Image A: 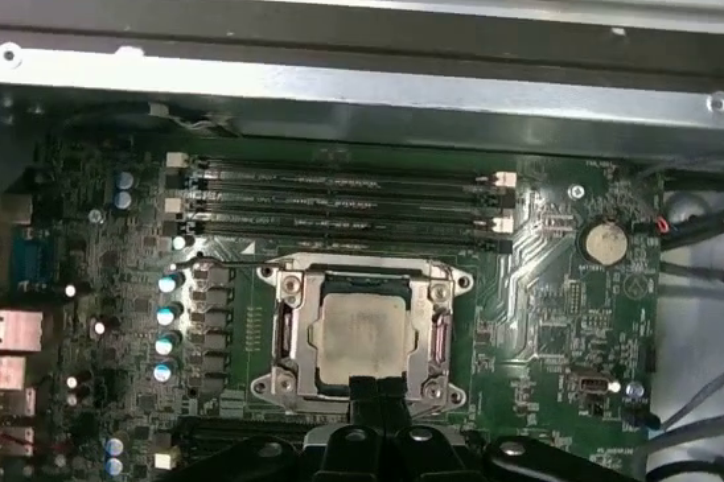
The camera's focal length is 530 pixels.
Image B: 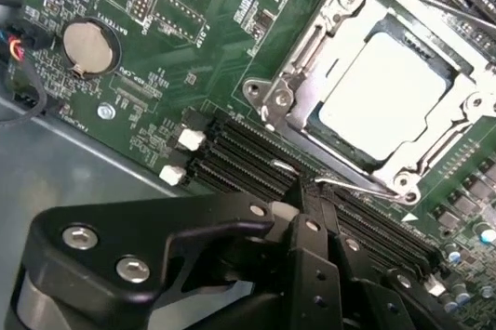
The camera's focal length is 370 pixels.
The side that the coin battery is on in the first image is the right.
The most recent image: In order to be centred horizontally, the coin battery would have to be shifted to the right.
